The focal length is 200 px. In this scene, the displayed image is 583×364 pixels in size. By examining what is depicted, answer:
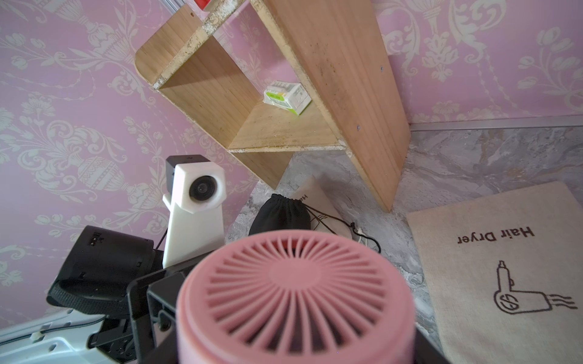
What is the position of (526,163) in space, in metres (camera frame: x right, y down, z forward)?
(0.394, -0.024, 0.342)

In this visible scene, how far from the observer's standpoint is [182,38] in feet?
1.57

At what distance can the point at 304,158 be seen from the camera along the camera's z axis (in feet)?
2.31

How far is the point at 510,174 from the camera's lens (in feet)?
1.14

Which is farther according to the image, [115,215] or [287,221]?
[115,215]

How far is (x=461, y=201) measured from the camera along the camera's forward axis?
364 millimetres

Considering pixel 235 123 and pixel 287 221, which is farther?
pixel 235 123

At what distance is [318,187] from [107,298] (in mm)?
437

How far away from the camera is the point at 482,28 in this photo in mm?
321

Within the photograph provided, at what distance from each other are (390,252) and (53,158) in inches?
30.82

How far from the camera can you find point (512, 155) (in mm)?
359

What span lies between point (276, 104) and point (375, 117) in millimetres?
238

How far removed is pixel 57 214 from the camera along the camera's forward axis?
0.50 metres

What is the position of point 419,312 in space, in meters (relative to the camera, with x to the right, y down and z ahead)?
(0.204, 0.199, 0.325)

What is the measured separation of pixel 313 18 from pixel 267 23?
0.06 meters

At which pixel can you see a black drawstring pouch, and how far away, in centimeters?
(279, 216), 42.3 centimeters

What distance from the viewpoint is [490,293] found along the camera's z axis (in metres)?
0.29

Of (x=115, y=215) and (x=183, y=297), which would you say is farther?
(x=115, y=215)
